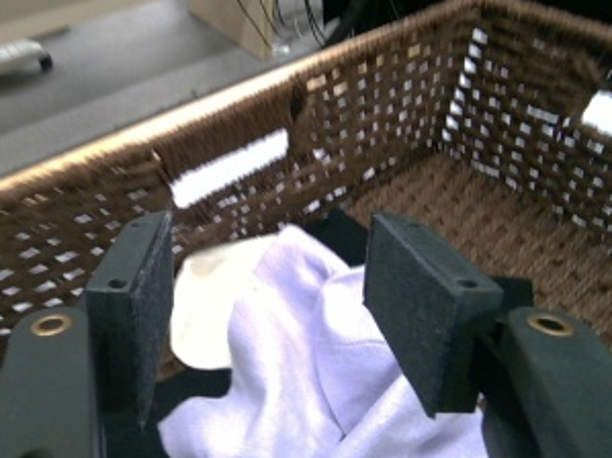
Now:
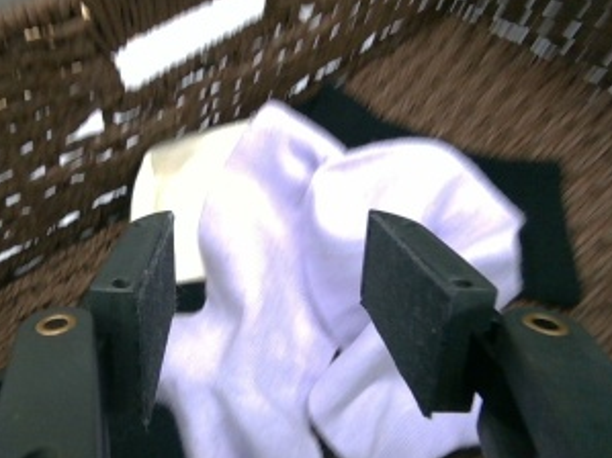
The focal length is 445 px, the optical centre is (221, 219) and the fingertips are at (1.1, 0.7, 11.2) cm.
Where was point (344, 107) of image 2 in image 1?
[350, 227]
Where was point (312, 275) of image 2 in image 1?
[321, 368]
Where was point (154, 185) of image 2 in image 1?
[192, 283]
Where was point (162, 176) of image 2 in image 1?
[199, 277]
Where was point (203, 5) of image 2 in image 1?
[240, 150]
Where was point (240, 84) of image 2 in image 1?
[265, 206]
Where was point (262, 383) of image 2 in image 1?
[279, 457]
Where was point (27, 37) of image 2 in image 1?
[115, 173]
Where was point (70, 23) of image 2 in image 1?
[145, 164]
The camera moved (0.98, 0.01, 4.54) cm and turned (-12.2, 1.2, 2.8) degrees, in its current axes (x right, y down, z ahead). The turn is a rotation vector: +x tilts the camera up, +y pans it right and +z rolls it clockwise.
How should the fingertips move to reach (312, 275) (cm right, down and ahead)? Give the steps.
Same point in image 1: (321, 368)
Lens distortion: small, but there's too little parallax to triangulate reliably
Estimated depth ~ 17.2 cm
Right of the camera = (x - centre x) * depth / focal length = (312 - 221) * 17.2 / 445 = 3.5 cm
Down from the camera = (y - centre y) * depth / focal length = (275 - 219) * 17.2 / 445 = 2.2 cm
Offset = (right, down, depth) - fingertips = (3.5, 2.2, 17.2) - (1.1, 0.7, 11.2) = (2.4, 1.5, 6.0) cm
Between the fingers? no
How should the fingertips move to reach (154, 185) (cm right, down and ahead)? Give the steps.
Same point in image 1: (192, 283)
Lens distortion: small
With the camera's turn undone = (192, 283) rotated by (12.2, -1.2, -2.8) degrees = (184, 189)
Disparity in x = 184 - 154 = 30 px
Pixels from centre = 184 - 221 = -37 px
Depth = (focal length * move right - pixels from centre * move ahead) / disparity = (445 * 0.98 - (-37) * 4.54) / 30 = (436.1 - (-167.98)) / 30 = 604.08 / 30 = 20.1 cm
Right of the camera = (x - centre x) * depth / focal length = (154 - 221) * 20.1 / 445 = -3.0 cm
Down from the camera = (y - centre y) * depth / focal length = (185 - 219) * 20.1 / 445 = -1.5 cm
Offset = (right, down, depth) - fingertips = (-3.0, -1.5, 20.1) - (1.1, 0.7, 11.2) = (-4.1, -2.2, 8.9) cm
Between the fingers? no
